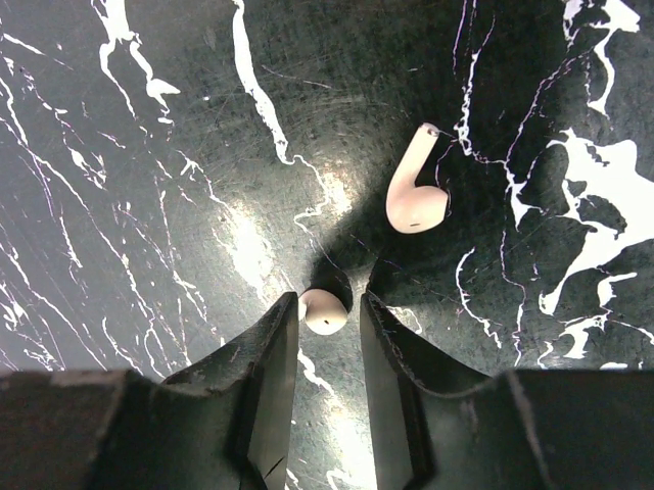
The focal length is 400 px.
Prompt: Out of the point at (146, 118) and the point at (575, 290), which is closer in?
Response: The point at (575, 290).

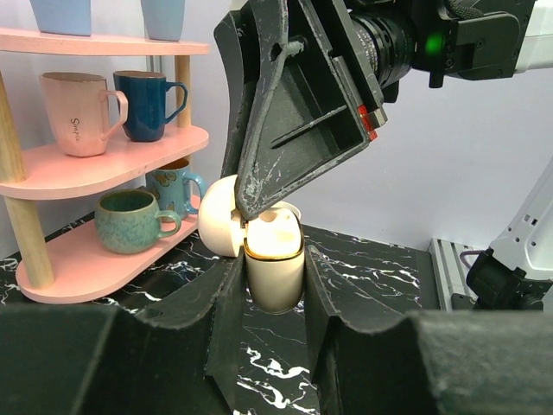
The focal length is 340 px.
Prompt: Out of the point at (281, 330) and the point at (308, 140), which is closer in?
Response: The point at (308, 140).

